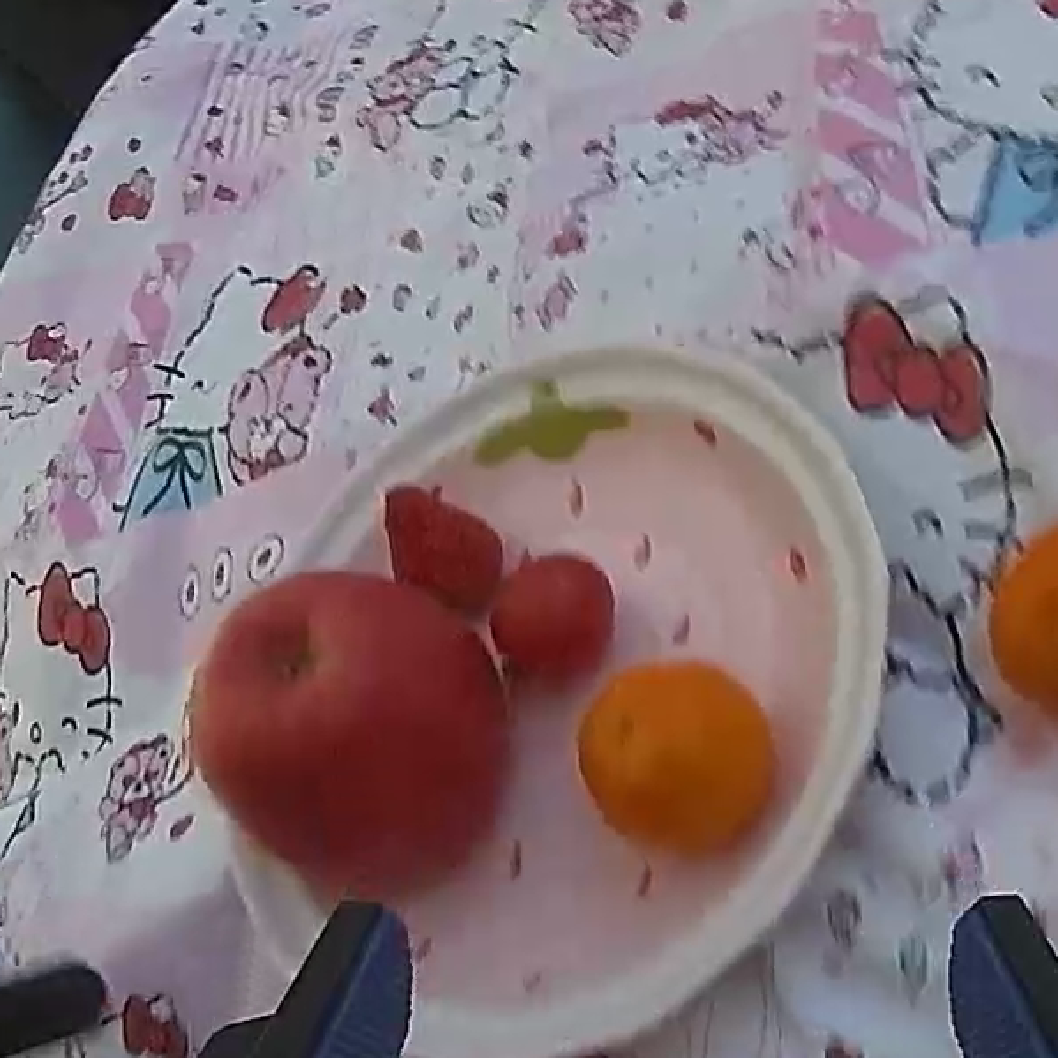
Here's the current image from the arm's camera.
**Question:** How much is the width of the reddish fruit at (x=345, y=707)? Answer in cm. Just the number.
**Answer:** 8.5

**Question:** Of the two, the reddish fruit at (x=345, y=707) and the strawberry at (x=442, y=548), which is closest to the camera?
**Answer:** reddish fruit

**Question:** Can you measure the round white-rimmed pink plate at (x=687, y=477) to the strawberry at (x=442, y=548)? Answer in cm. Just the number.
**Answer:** 7.0

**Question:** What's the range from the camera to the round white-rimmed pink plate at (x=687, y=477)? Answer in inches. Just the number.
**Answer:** 11.6

